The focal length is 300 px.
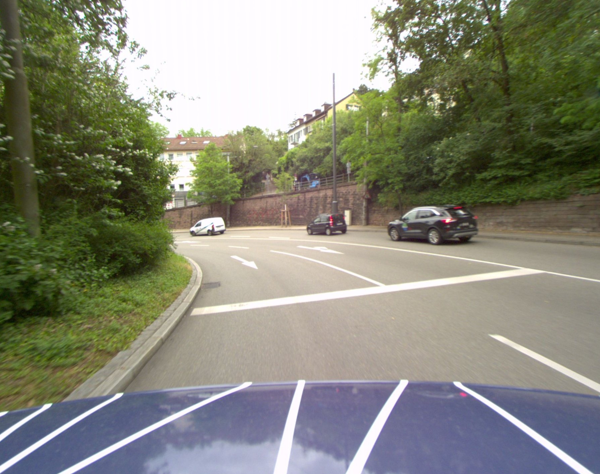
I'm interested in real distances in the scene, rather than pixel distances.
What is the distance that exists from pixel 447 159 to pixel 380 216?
746cm

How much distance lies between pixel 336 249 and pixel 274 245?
19.4 feet

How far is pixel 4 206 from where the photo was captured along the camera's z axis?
207 inches

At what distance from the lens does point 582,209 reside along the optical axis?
1280cm

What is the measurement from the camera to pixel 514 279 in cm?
688

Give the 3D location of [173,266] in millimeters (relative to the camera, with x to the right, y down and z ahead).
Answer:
(-4402, 1024, 10597)

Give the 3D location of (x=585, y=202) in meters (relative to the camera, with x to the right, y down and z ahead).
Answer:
(12.04, -1.45, 12.67)

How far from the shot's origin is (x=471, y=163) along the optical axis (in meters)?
17.8

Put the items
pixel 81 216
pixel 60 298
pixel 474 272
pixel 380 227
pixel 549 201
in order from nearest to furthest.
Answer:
pixel 60 298 < pixel 81 216 < pixel 474 272 < pixel 549 201 < pixel 380 227

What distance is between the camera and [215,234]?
33877 millimetres

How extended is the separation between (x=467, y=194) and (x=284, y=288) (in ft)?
50.5

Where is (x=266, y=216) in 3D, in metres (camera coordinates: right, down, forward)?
(-4.15, -2.50, 37.45)

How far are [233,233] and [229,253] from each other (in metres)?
15.4

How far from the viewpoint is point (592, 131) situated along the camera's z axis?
11741 millimetres

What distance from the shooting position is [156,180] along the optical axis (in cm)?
955

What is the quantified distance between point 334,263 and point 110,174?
292 inches

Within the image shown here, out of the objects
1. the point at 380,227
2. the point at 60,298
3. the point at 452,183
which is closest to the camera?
the point at 60,298

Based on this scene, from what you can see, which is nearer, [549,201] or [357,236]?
[549,201]

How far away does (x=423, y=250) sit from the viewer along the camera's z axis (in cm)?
1214

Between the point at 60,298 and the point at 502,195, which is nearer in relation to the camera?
the point at 60,298

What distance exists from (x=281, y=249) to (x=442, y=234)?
335 inches

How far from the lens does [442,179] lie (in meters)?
21.2

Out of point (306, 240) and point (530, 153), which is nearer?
point (530, 153)
